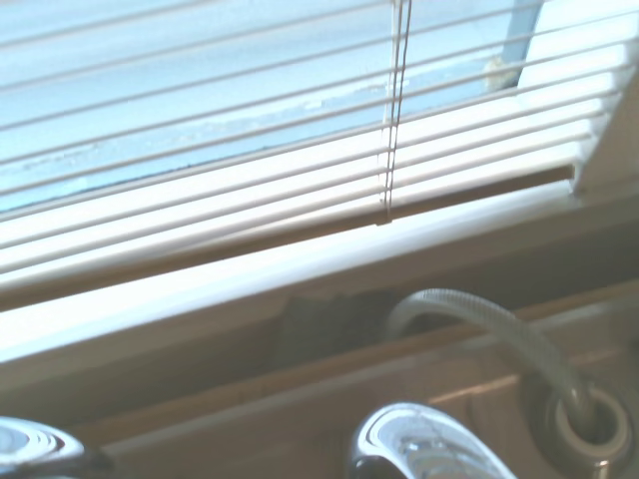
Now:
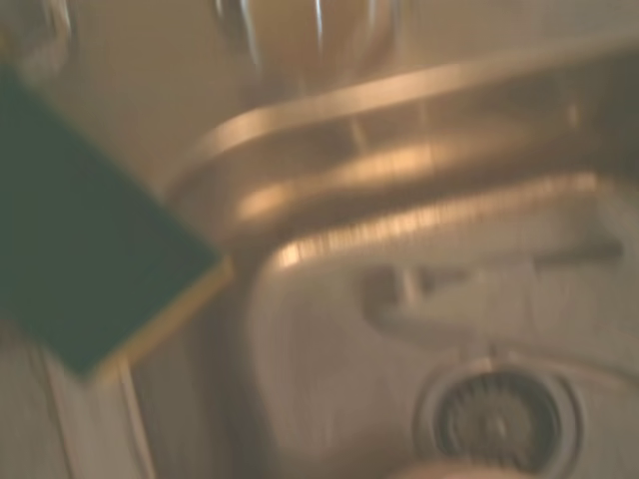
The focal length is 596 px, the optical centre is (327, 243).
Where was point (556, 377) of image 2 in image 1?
out of view
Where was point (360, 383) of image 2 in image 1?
out of view
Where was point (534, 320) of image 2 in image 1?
out of view
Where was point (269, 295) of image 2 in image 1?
out of view
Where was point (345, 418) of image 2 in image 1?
out of view
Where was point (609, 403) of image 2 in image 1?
out of view
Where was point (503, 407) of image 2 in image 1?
out of view
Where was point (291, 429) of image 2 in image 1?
out of view
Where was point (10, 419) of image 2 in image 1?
out of view
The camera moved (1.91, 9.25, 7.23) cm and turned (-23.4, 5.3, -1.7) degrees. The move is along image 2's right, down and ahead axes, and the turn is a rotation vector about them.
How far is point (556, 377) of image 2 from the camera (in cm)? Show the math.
Same point in image 1: out of view, so can't triangulate
Depth ≈ 45.4 cm
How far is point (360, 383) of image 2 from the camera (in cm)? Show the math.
Same point in image 1: out of view, so can't triangulate
Depth ≈ 44.2 cm
